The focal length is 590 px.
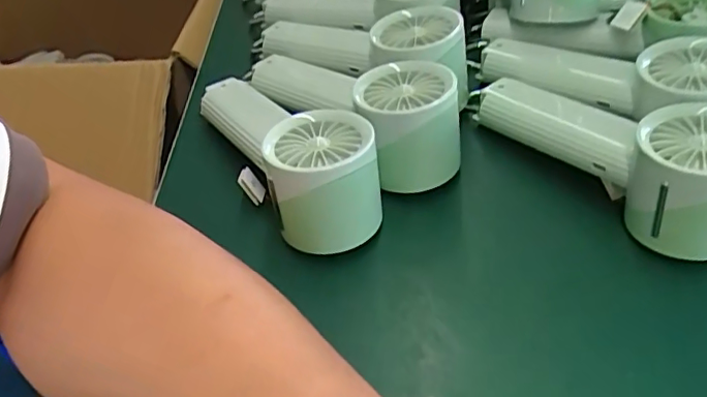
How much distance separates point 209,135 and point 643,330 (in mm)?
304

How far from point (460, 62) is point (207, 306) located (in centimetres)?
24.9

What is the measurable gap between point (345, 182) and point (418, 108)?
0.213 feet

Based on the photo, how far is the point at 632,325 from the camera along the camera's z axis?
0.303 metres

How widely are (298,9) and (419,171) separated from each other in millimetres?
228

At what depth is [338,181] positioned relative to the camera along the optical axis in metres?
0.302

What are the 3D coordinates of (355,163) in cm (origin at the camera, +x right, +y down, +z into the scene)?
(0.1, -1.8, 30.2)

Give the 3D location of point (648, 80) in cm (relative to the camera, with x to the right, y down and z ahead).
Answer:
(17.2, -6.9, 34.1)

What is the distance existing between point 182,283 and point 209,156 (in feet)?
0.630

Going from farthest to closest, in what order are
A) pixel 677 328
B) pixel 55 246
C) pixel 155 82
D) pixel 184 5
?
pixel 184 5
pixel 155 82
pixel 677 328
pixel 55 246

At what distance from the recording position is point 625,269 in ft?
1.074

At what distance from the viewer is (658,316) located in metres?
0.305

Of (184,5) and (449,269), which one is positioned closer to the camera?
(449,269)

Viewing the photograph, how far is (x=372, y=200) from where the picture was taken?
1.087 feet

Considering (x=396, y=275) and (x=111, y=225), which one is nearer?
(x=111, y=225)

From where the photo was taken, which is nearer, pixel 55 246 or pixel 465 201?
pixel 55 246

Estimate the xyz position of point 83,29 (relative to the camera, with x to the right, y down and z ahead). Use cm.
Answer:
(-40.3, -25.2, 87.3)

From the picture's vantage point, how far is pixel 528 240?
336mm

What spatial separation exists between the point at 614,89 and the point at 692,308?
0.139 metres

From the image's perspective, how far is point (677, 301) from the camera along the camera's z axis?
309 mm

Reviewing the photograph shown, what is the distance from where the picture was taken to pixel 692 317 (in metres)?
0.300

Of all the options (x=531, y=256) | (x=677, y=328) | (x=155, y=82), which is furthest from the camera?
(x=155, y=82)

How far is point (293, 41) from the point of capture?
0.468 metres
